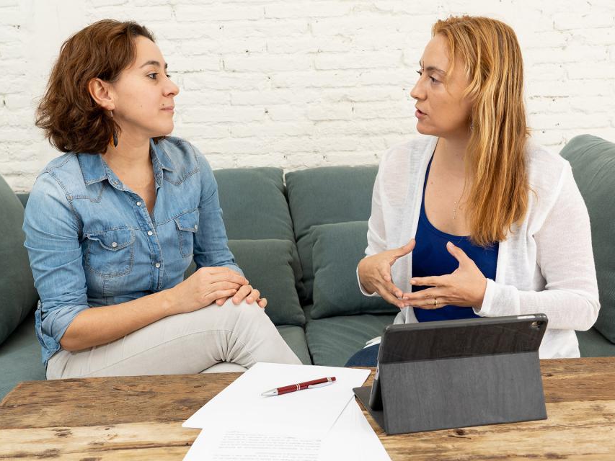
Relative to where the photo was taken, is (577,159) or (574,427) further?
(577,159)

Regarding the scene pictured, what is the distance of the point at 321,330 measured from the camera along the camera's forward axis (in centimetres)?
223

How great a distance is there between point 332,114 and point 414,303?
4.85ft

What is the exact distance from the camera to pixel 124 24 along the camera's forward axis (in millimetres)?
1694

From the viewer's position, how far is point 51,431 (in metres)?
1.04

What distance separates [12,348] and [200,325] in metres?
0.90

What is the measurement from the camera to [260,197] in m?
2.53

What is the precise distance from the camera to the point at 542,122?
2.86m

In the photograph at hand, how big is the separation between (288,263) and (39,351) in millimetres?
852

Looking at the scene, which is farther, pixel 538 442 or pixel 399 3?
pixel 399 3

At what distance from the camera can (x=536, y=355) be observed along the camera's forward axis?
1.06 m

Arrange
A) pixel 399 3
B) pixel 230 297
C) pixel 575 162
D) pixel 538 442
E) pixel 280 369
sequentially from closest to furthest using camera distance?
pixel 538 442 < pixel 280 369 < pixel 230 297 < pixel 575 162 < pixel 399 3

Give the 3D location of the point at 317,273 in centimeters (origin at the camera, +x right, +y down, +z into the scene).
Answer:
(4, 15, 236)

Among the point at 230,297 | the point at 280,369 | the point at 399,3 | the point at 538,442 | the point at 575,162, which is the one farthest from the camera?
the point at 399,3

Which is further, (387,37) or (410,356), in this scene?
(387,37)

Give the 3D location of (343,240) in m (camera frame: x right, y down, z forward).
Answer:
(0.13, 0.03, 2.36)

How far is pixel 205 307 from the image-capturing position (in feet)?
4.95

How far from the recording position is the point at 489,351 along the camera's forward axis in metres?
1.04

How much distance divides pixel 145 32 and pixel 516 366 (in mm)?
1280

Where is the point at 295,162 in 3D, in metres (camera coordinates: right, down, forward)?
(-0.05, -0.29, 2.85)

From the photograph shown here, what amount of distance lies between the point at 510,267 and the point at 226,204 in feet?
4.07

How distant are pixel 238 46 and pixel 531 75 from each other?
1249mm

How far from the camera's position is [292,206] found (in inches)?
103
